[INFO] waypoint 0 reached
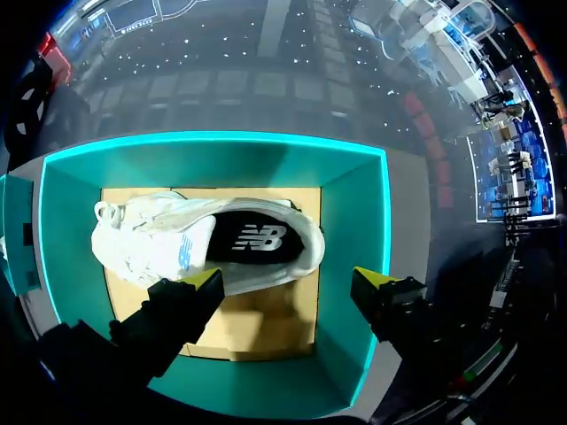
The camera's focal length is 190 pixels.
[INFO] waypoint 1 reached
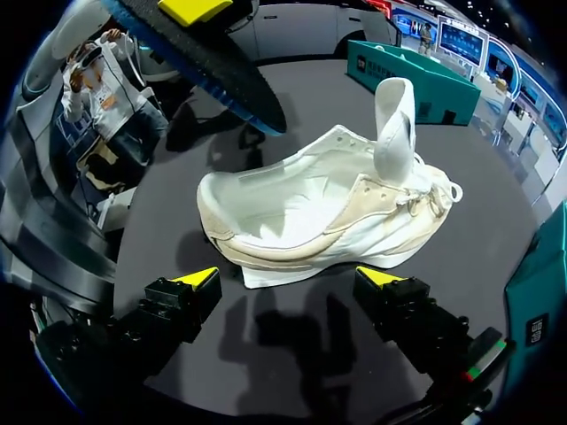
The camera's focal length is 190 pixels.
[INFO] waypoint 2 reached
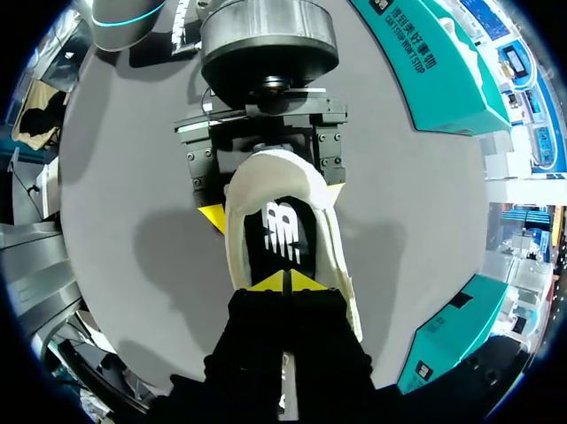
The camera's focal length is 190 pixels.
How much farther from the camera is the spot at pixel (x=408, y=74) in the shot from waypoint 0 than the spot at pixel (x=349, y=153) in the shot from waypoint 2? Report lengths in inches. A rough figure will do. 6
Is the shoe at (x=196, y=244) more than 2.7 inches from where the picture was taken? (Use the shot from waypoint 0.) yes
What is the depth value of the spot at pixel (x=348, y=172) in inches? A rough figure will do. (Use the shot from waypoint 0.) 7
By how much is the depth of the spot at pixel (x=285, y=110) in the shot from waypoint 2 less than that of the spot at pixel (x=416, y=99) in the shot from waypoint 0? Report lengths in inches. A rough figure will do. 10
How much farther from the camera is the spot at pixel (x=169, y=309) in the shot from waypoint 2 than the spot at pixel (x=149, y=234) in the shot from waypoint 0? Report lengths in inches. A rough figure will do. 2
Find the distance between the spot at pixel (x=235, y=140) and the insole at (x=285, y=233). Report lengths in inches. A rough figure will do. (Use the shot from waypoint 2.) 4
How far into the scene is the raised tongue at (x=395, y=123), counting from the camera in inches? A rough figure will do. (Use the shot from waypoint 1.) 3
